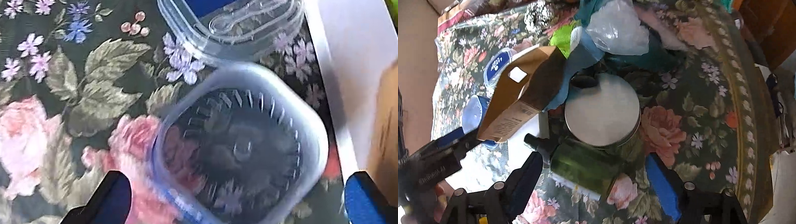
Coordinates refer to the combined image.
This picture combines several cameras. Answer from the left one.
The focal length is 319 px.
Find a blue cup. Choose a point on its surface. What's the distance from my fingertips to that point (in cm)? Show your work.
Where the fingertips would meet: pixel (236, 174), depth ≈ 13.1 cm
Blue cup: pixel (239, 158), depth ≈ 14.7 cm
Ahead = object depth - fingertip depth = 14.7 - 13.1 = 1.6 cm
Right of the fingertips ≈ 0.2 cm
Down from the fingertips ≈ -0.4 cm
Distance = sqrt(ahead^2 + right^2 + down^2) = sqrt(1.6^2 + 0.2^2 + (-0.4)^2) = 1.7 cm
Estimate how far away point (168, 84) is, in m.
0.153
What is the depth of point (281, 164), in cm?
14.9
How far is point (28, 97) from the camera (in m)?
0.139
